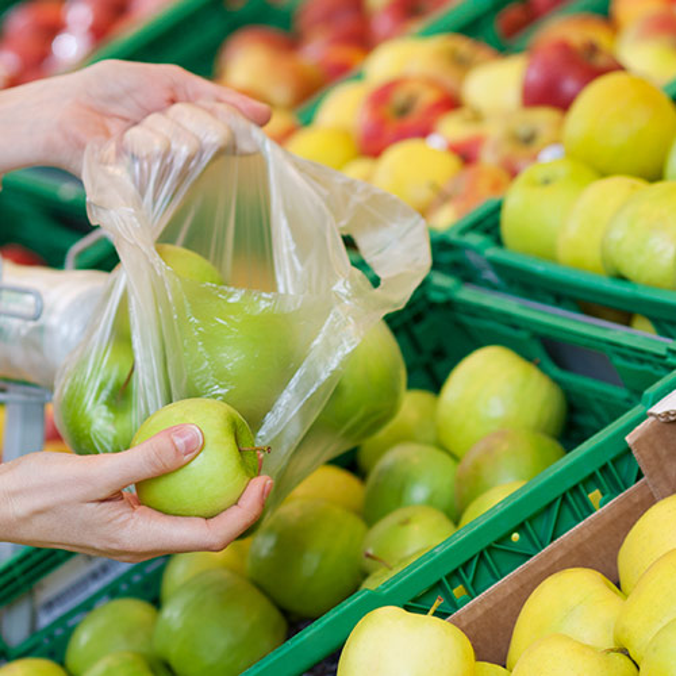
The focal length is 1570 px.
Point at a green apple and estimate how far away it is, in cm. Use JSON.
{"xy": [235, 348], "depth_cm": 81.5}
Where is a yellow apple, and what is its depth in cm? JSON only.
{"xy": [594, 223], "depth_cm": 97.9}
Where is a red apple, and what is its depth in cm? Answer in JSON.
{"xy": [400, 112], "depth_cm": 136.1}
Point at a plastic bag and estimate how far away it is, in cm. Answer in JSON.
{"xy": [258, 294], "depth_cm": 82.8}
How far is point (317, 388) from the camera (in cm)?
83.3
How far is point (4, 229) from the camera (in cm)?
172.2
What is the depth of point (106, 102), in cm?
96.0
